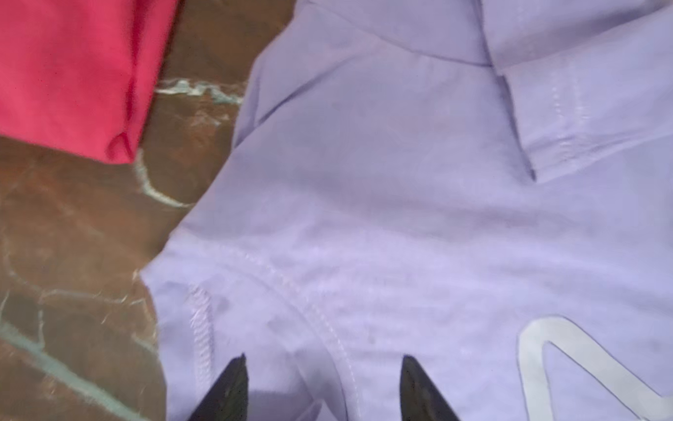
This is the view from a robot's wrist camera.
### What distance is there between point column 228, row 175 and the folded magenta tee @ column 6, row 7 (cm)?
Looks like 8.8 cm.

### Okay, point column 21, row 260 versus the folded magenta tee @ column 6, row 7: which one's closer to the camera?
the folded magenta tee @ column 6, row 7

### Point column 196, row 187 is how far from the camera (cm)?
Its depth is about 13.4 cm.

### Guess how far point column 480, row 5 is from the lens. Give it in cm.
It's roughly 12.4 cm from the lens.

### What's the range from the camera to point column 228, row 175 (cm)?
Close to 13.3 cm.

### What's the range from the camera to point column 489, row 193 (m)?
Around 0.140 m.

